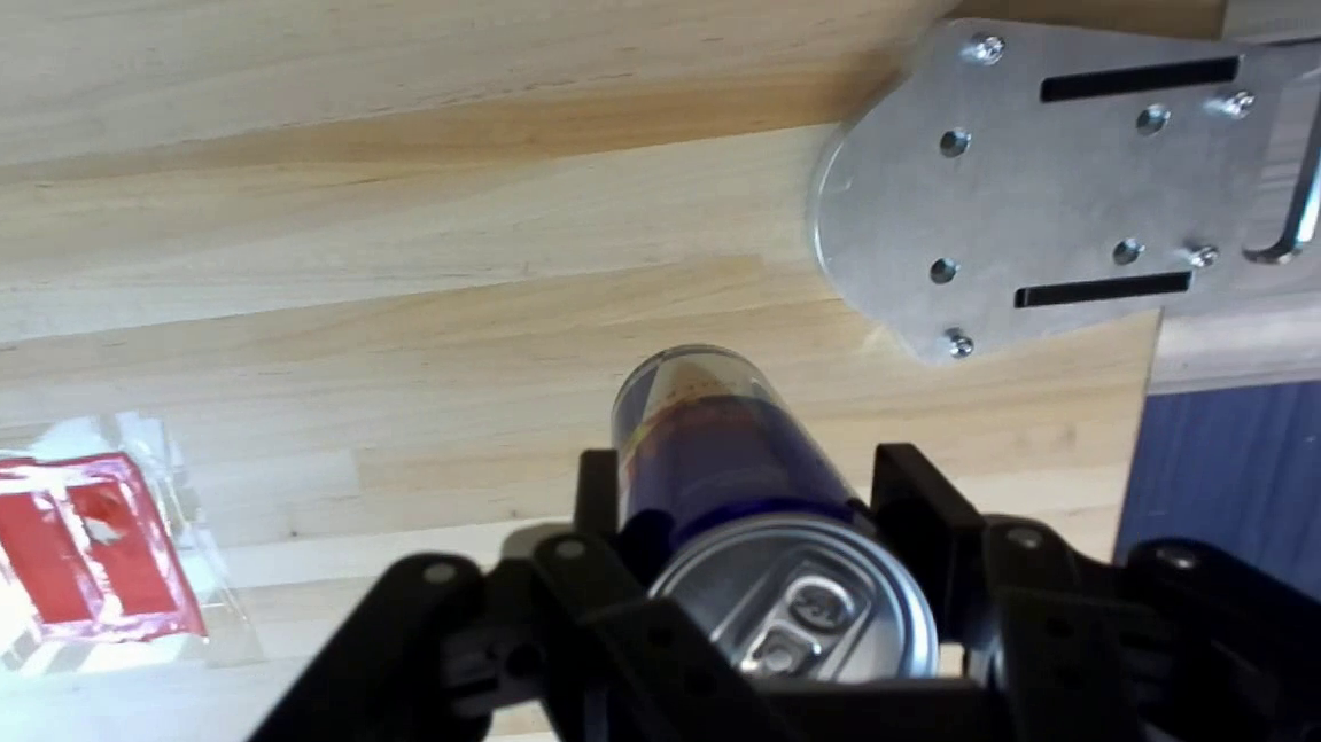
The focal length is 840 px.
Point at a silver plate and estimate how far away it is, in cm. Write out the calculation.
Position in the image: (1063, 185)
Endpoints: (815, 180), (1247, 211)
Apparent span = sqrt((1247 - 815)^2 + (211 - 180)^2) = 433 px
True span: about 24.3 cm
Depth = focal length * true span / apparent span = 840 * 24.3 / 433 = 47.1 cm
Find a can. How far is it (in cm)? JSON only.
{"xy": [783, 575], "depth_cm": 13.4}
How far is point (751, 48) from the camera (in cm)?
43.8
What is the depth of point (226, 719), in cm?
65.9
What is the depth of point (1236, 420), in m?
1.413
